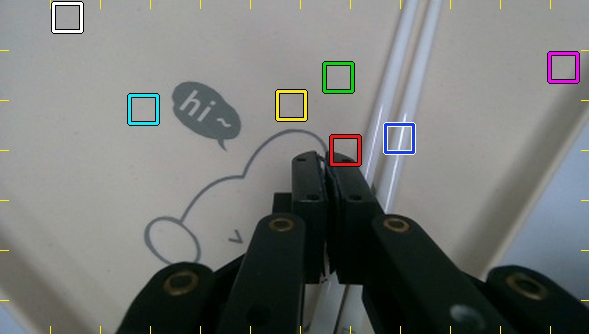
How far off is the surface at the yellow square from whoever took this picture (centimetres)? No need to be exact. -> 12 cm.
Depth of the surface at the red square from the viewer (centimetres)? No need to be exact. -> 12 cm.
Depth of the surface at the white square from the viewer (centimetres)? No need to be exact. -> 13 cm.
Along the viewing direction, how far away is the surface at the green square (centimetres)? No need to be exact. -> 13 cm.
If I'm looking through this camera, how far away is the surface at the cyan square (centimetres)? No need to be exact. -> 12 cm.
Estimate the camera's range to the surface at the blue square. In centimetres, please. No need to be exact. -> 12 cm.
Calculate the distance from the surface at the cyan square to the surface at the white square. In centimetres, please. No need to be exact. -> 6 cm.
